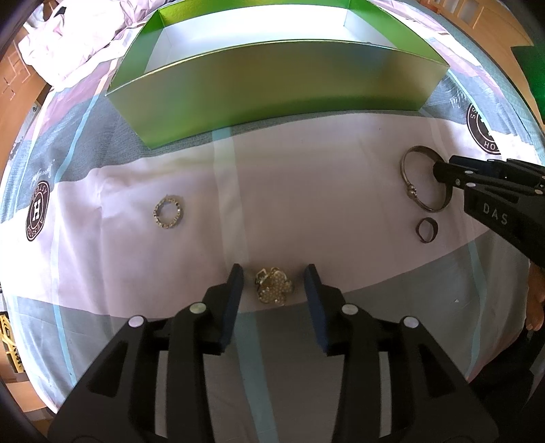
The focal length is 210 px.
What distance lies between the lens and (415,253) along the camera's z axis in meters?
0.127

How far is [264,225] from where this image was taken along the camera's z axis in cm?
13.3

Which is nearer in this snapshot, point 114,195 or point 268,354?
point 268,354

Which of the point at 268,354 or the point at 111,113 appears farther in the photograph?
the point at 111,113

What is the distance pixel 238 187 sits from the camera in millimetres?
140

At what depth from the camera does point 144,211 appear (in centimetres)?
13.5

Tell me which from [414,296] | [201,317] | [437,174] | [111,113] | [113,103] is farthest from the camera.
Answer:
[111,113]

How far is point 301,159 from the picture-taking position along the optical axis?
14.5cm

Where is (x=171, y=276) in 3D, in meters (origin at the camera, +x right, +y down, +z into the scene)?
(-0.067, 0.039, 0.123)

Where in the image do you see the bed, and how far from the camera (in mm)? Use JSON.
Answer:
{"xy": [307, 177], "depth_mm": 142}

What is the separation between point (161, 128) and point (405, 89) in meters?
0.209

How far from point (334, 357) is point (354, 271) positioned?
0.059m

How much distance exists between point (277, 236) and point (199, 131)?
103 millimetres

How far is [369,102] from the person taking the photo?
15.1 centimetres

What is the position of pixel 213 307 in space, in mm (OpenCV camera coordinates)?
(-25, 38, 80)

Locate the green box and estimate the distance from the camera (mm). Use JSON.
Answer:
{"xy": [273, 85], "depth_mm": 122}

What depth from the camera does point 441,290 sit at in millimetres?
118

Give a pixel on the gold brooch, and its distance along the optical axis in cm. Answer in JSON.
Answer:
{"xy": [274, 285], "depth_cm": 12.0}

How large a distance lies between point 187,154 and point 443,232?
0.216 metres

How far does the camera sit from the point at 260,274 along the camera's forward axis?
124 millimetres
